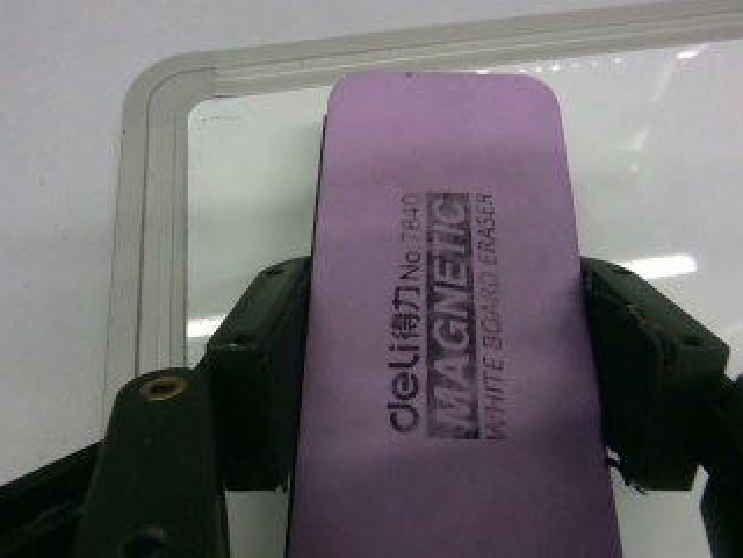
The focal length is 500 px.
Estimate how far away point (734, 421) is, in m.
0.060
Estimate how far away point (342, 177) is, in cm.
9.1
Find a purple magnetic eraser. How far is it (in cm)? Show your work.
Location: (451, 470)
Edges: (309, 316), (583, 316)
Size in pixels = 583 − 309 = 274 px
Physical size ≈ 4.5 cm
Depth = focal length × physical size / size in pixels = 500 × 4.5 / 274 = 8.2 cm
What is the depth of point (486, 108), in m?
0.096
